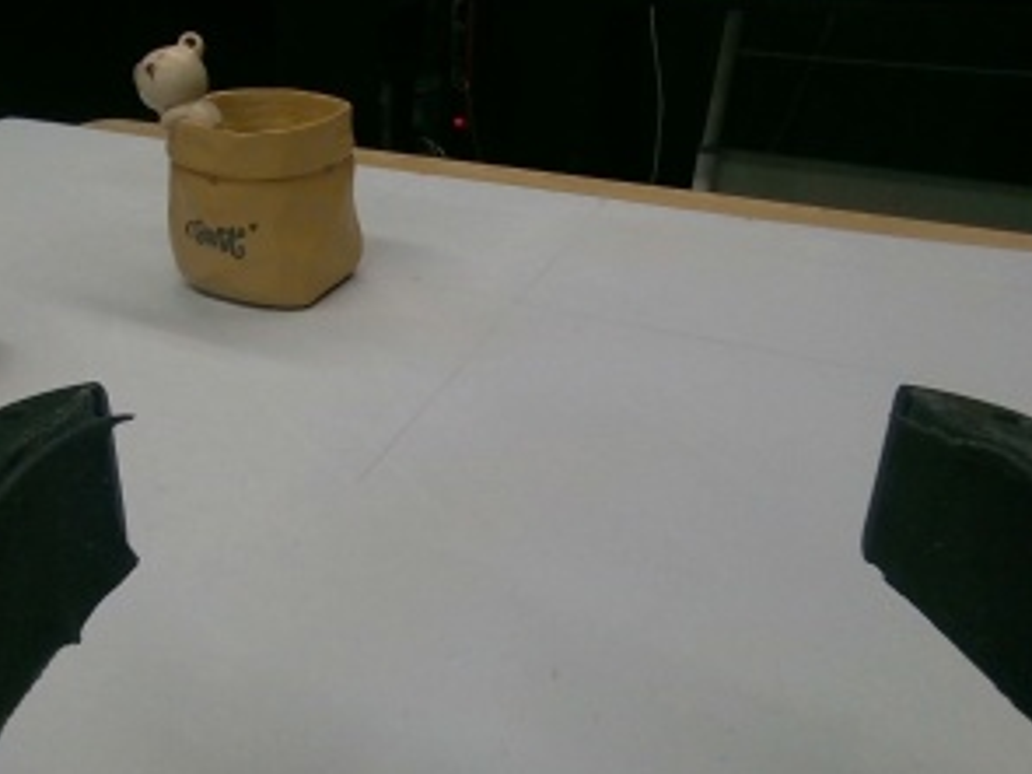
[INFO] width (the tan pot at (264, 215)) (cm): 8
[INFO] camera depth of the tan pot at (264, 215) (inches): 12
